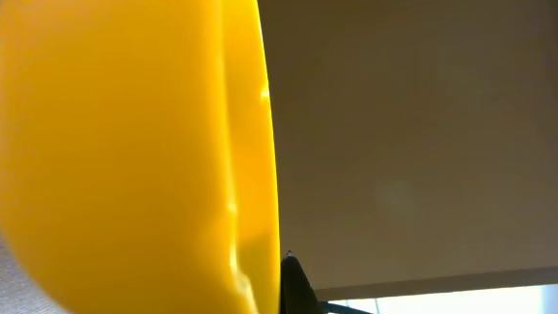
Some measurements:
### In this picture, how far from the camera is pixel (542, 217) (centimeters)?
Approximately 57.0 cm.

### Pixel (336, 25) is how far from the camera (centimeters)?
About 66.0 cm from the camera.

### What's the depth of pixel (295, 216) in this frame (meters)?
Looks like 0.710 m.

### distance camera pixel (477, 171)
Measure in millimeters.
I'd estimate 600 mm.

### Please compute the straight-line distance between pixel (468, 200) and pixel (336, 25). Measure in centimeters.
They're about 44.5 cm apart.

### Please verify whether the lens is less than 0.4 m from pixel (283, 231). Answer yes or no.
no

